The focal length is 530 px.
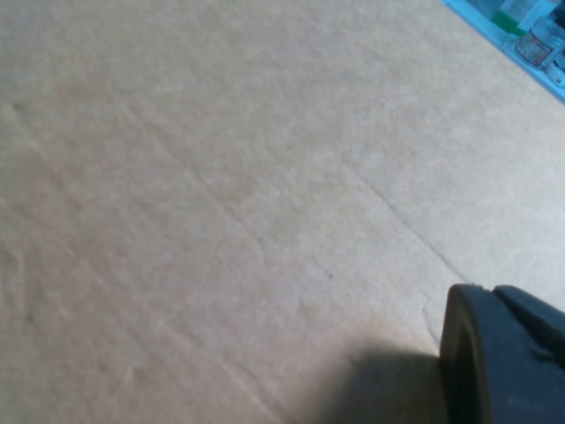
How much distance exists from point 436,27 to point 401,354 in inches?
5.65

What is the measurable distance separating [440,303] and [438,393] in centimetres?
2.3

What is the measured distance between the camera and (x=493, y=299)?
110mm

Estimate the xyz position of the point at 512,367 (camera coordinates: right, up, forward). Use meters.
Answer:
(0.037, -0.023, 0.084)

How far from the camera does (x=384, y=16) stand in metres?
0.199

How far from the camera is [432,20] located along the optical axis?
0.699 feet

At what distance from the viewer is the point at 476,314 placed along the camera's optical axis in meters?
0.100

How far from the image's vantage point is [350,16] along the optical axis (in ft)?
0.620

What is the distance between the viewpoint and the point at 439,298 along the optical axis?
132mm

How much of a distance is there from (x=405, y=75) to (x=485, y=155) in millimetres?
38

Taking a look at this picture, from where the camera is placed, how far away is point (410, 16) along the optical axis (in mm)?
207

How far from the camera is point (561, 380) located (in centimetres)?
8.3

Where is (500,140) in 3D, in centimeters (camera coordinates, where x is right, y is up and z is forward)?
(7.6, 2.7, 18.3)

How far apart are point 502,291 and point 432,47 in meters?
0.117

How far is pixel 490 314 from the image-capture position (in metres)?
0.103

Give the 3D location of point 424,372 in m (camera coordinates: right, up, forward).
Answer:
(0.032, -0.034, 0.119)

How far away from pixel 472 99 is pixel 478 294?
4.01 inches

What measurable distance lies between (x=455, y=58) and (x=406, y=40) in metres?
0.022
